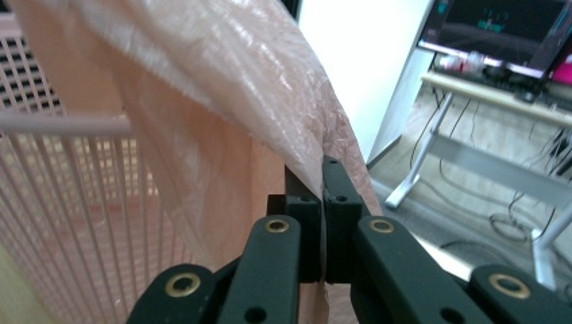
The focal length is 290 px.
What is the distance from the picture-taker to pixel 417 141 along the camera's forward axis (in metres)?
2.533

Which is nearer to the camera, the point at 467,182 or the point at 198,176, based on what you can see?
the point at 198,176

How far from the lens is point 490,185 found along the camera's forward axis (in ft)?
6.793

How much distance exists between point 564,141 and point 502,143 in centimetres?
70.2

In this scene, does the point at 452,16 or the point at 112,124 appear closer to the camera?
the point at 112,124

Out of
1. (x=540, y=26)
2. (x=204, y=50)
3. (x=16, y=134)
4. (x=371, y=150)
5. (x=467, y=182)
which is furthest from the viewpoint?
(x=467, y=182)

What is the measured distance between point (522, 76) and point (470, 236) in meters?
0.839

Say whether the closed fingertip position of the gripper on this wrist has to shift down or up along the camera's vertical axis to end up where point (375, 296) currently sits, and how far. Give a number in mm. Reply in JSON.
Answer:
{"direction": "down", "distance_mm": 23}

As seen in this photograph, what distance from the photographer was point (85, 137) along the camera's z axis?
0.145 meters

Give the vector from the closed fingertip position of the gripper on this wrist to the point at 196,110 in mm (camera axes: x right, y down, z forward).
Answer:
(-53, -35, 34)

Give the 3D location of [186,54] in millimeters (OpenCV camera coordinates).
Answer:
(-32, -35, 95)

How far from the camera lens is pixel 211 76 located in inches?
3.76

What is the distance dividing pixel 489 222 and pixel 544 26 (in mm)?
1031

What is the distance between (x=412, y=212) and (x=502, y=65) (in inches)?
33.98

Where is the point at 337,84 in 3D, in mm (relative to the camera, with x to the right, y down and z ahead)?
(324, -475, 1779)

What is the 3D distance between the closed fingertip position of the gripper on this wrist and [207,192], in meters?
0.067

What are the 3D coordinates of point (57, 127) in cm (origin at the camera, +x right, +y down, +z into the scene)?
(-10.6, -1.6, 13.6)

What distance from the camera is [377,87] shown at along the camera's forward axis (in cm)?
167.0

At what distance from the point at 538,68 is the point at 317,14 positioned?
3.656ft

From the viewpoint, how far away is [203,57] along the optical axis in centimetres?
9.5

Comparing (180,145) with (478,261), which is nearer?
(180,145)

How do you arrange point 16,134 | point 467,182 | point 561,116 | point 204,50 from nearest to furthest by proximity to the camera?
1. point 204,50
2. point 16,134
3. point 561,116
4. point 467,182

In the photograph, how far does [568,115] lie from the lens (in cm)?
111.5

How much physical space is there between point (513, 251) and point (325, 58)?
144.9 centimetres

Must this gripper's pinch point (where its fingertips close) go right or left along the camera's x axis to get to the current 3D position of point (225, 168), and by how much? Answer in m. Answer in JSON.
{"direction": "left", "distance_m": 0.039}

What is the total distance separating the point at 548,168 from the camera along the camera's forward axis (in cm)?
247.0

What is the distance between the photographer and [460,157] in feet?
5.516
